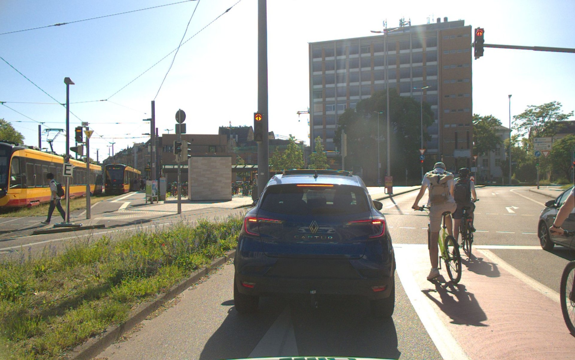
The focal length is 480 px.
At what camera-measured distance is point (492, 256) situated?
961cm

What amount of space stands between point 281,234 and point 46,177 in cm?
1284

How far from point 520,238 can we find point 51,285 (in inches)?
434

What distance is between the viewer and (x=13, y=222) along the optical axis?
19036 millimetres

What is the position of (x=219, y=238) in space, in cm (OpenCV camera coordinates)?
(-152, 123, 1015)

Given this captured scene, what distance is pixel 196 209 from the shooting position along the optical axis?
79.9ft

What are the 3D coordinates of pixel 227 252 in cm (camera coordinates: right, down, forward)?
(-121, 135, 913)

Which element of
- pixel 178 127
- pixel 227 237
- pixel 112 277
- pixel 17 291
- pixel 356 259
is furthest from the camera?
pixel 178 127

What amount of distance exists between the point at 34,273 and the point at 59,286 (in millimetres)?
694

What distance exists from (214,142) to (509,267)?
63580mm

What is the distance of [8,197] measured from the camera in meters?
23.8

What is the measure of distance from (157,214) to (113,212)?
3045mm

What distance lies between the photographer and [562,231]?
453cm

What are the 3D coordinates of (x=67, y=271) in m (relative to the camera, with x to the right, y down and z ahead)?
(-3.04, 1.22, 6.56)

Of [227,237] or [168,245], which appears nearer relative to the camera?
[168,245]

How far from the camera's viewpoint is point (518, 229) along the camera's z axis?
569 inches

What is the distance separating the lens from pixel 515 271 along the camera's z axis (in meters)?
8.21

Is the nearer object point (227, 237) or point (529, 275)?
point (529, 275)

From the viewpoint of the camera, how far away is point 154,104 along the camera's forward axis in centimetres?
3676

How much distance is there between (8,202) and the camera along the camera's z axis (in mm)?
23791

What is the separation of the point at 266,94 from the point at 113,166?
146ft

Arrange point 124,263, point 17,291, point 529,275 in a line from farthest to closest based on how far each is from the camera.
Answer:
1. point 529,275
2. point 124,263
3. point 17,291

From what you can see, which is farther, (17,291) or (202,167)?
(202,167)
